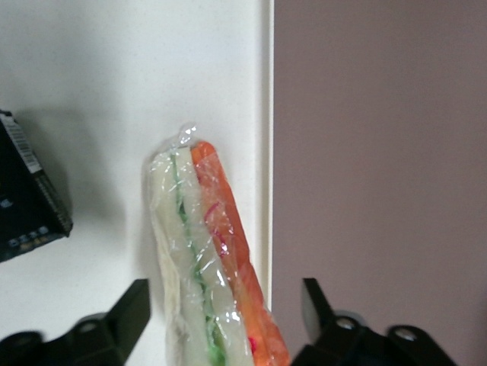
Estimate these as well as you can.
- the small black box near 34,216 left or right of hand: left
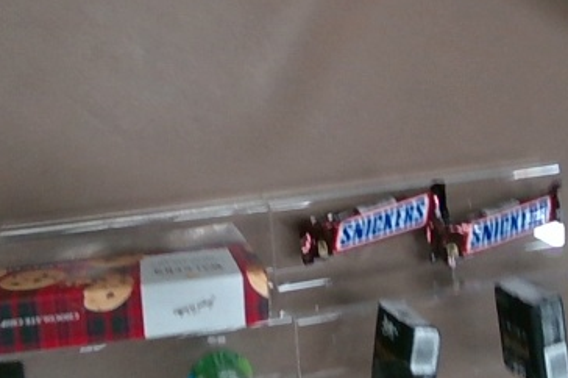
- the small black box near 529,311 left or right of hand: right
